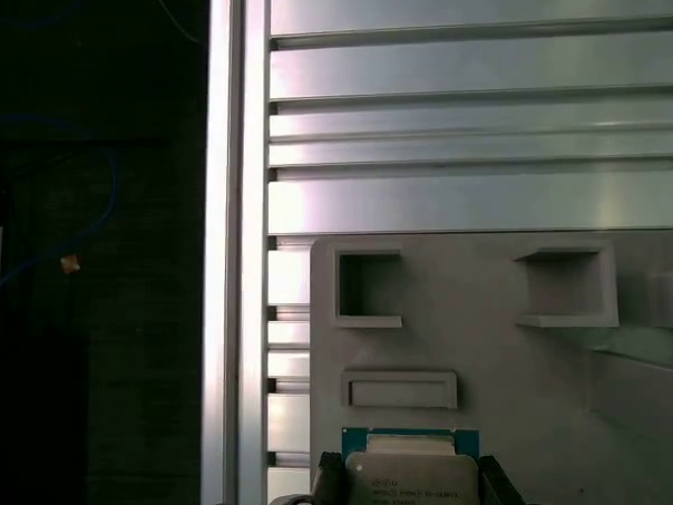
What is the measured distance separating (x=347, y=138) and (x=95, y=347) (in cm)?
108.6

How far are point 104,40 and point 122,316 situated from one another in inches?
29.44

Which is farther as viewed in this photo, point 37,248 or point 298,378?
point 37,248

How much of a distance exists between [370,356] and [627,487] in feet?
0.471

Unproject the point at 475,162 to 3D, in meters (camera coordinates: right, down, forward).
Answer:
(0.077, -0.050, 0.246)

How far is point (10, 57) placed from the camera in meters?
1.228

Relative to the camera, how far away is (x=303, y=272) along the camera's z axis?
0.808 ft

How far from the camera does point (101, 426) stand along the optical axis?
1.073 metres

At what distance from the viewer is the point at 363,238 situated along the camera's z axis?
0.797ft

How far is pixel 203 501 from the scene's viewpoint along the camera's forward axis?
9.40 inches

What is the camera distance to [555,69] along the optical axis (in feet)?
0.805

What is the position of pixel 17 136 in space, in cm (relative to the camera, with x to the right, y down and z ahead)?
(-86.5, -31.4, 119.4)

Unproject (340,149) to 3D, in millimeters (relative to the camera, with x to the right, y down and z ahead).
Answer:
(2, -59, 254)

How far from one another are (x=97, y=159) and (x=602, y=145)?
47.87 inches

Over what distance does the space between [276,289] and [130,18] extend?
127.4 centimetres

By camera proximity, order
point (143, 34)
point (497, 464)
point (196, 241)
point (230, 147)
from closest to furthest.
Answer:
point (497, 464) → point (230, 147) → point (196, 241) → point (143, 34)

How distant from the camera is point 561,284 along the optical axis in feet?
0.741

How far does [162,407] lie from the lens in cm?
106.7

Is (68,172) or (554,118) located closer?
(554,118)

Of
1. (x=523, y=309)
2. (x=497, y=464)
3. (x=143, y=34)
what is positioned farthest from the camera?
(x=143, y=34)

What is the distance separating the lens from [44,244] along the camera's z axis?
1.143 metres

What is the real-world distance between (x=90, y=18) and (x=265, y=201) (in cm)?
130.4

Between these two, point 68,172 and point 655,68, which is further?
point 68,172
